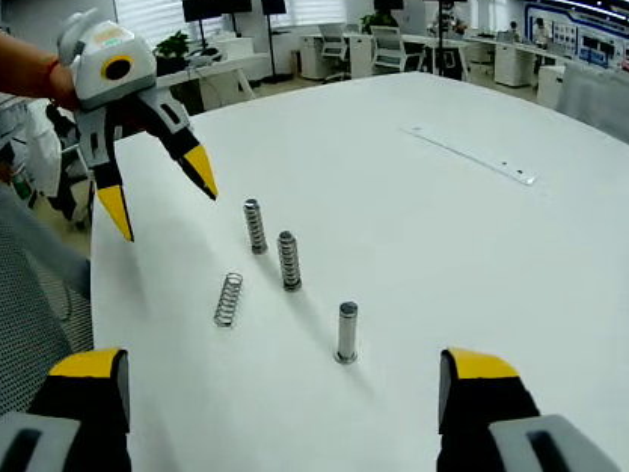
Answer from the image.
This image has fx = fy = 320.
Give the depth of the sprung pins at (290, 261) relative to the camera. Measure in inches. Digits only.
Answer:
10.5
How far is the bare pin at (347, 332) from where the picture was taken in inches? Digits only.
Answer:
8.0
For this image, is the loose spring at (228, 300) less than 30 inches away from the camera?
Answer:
Yep.
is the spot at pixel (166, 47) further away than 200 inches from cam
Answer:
Nope.
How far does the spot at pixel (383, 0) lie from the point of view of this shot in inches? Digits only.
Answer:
174.7
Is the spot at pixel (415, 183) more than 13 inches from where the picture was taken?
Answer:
Yep.
